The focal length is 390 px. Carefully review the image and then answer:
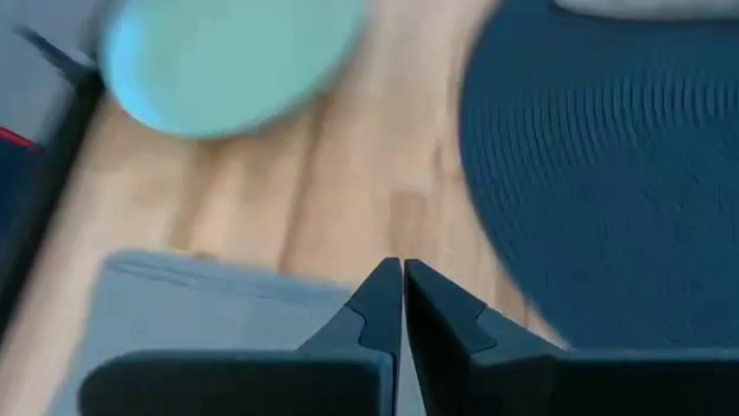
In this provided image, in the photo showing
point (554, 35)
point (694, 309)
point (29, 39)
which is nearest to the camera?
point (694, 309)

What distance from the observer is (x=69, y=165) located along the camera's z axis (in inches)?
11.65

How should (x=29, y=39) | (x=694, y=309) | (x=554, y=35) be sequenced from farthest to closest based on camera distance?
(x=29, y=39)
(x=554, y=35)
(x=694, y=309)

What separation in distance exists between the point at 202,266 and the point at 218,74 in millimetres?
145

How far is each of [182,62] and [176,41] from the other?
0.071ft

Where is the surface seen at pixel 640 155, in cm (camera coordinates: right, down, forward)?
(15.7, -3.1, 21.9)

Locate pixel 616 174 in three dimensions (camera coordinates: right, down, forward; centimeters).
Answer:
(14.2, -2.0, 21.9)

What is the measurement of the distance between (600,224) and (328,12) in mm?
229

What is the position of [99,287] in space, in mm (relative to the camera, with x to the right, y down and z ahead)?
(-183, 53, 258)

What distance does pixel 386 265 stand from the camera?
0.317 feet

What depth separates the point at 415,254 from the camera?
0.229 m

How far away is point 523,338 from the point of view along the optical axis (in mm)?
62

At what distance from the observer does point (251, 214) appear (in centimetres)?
25.7

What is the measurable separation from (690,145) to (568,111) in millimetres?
68

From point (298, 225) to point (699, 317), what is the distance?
224mm

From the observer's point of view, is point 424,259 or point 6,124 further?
point 6,124

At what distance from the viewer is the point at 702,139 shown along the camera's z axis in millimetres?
216

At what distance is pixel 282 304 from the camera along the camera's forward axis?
0.230 m

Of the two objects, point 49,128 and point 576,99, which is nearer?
point 576,99

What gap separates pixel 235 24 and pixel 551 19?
0.233m

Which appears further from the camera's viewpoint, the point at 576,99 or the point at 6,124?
the point at 6,124

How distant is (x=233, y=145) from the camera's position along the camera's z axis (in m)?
0.276

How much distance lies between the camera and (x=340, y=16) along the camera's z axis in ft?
0.873
